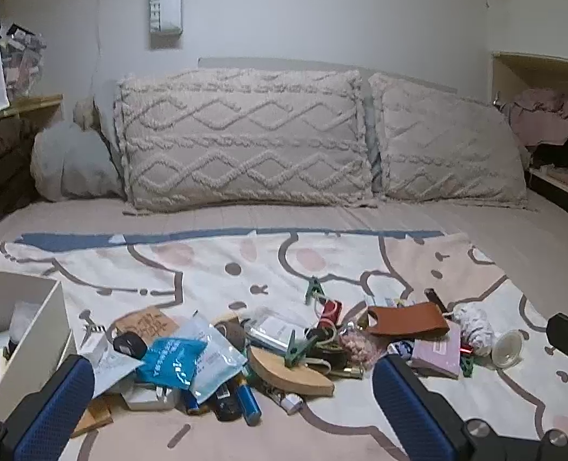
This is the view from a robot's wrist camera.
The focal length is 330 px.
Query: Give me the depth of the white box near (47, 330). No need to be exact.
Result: The white box near (47, 330) sits about 10 inches away.
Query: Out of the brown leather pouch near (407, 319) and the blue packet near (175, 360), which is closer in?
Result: Pretty sure it's the blue packet.
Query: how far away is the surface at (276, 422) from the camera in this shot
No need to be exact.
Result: Looks like 11 inches.
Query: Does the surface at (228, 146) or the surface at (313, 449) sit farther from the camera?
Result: The surface at (228, 146) is further.
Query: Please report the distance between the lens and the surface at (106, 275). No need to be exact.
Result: Somewhere near 19 inches.
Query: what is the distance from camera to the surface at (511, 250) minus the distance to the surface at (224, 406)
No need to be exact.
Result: Looks like 16 inches.
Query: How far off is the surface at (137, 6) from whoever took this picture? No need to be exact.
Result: I'd estimate 38 inches.
